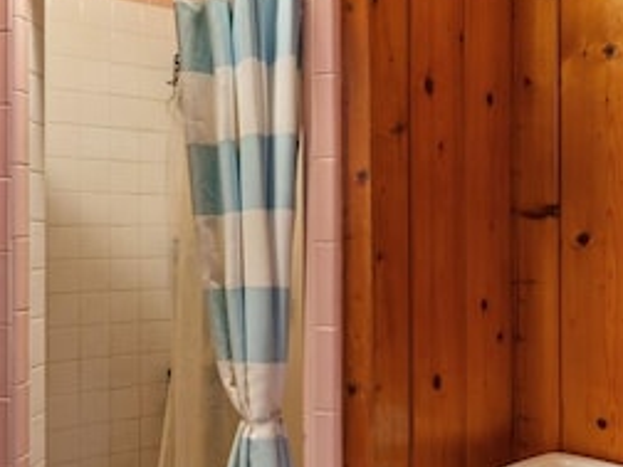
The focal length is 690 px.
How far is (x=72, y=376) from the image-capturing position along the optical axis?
2016 millimetres

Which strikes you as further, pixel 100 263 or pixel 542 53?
pixel 100 263

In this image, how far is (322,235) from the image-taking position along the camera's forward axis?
4.34ft

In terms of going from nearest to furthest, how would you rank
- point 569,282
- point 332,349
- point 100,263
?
point 332,349 → point 569,282 → point 100,263

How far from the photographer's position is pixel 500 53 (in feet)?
5.27

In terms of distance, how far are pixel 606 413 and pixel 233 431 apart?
78 centimetres

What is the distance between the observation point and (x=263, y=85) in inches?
53.0

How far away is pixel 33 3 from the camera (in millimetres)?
1395

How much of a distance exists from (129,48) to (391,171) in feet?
3.89

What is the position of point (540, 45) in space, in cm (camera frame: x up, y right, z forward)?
(39, 45, 160)

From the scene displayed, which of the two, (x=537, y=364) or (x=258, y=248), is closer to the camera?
(x=258, y=248)

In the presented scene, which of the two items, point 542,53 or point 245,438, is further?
point 542,53

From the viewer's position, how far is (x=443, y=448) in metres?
1.47

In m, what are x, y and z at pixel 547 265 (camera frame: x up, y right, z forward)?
(-0.07, 0.46, 1.58)

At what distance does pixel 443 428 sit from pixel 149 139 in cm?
130

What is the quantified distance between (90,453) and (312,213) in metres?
1.22

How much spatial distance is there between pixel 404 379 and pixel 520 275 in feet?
1.29

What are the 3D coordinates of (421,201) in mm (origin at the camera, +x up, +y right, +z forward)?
(61, 197, 1440)

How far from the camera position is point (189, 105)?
55.3 inches

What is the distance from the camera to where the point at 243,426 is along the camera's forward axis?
135 centimetres

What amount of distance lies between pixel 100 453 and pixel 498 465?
1.16 meters

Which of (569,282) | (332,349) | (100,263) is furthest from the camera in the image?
(100,263)

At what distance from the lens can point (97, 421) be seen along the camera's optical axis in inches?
81.4
